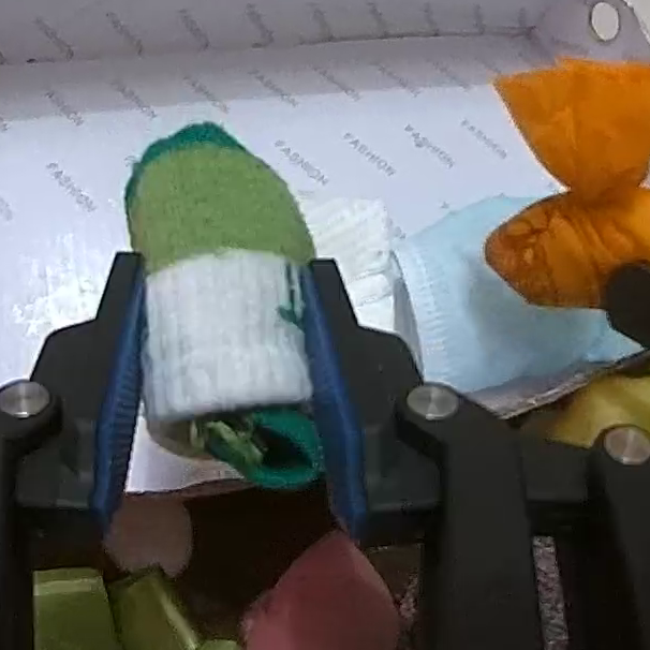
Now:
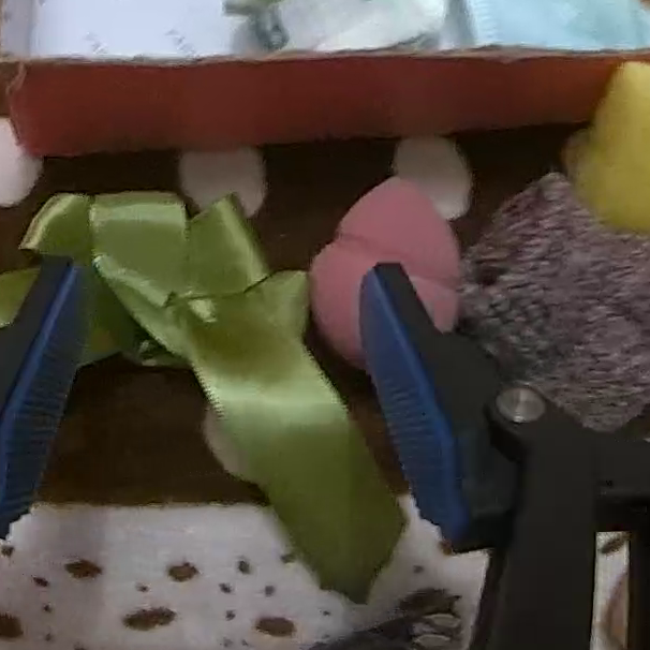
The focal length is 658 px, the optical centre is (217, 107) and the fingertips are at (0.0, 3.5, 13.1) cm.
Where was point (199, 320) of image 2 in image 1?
out of view
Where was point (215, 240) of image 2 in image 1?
[143, 610]
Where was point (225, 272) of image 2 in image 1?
[157, 640]
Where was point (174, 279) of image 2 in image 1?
[103, 648]
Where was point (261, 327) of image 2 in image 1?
out of view
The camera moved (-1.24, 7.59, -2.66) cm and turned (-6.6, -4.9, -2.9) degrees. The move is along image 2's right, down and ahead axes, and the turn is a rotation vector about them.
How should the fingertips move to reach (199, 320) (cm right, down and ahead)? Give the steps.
Same point in image 1: out of view, so can't triangulate
Depth by eye ≈ 15.1 cm
Right of the camera ≈ -0.4 cm
Down from the camera ≈ 5.1 cm
From the fingertips = (right, down, depth) - fingertips = (-0.4, 5.1, 15.1) - (0.0, 3.5, 13.1) = (-0.4, 1.6, 2.0) cm
If I closed now, would that point be between the fingertips? no
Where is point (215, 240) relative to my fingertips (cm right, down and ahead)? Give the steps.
Same point in image 1: (143, 610)
Lens distortion: too large to triangulate
Depth by eye ≈ 16.9 cm
Right of the camera = (x - centre x) * depth / focal length = (215 - 217) * 16.9 / 658 = -0.1 cm
Down from the camera = (y - centre y) * depth / focal length = (240 - 107) * 16.9 / 658 = 3.4 cm
From the fingertips = (right, down, depth) - fingertips = (-0.1, 3.4, 16.9) - (0.0, 3.5, 13.1) = (-0.1, -0.1, 3.8) cm
If I closed now, would that point be between the fingertips? no
